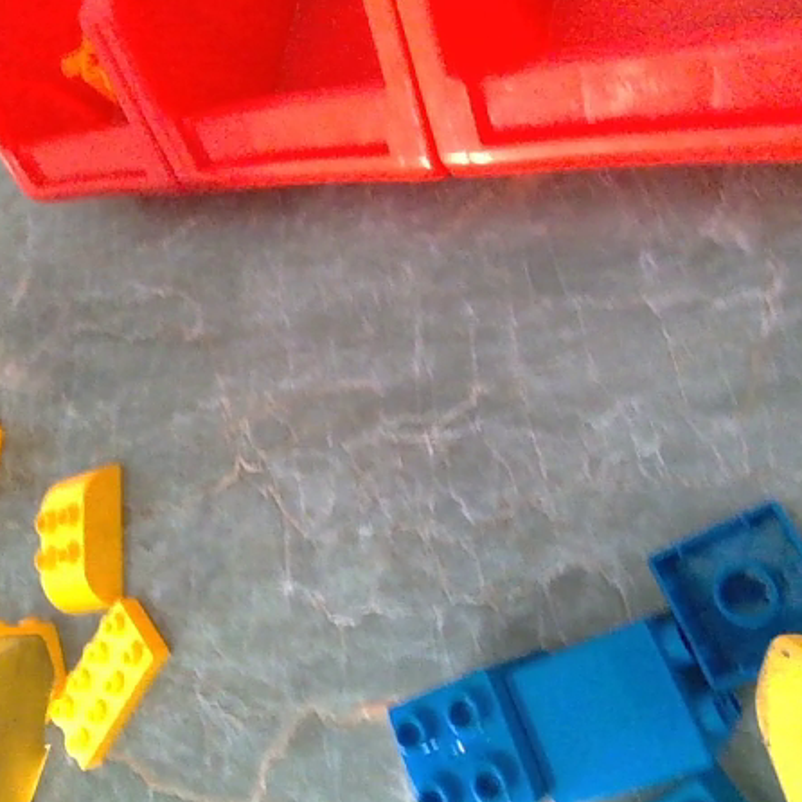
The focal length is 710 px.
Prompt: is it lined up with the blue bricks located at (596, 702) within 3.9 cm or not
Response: No.

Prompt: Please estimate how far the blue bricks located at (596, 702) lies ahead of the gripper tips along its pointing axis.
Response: I'd say 4.5 cm.

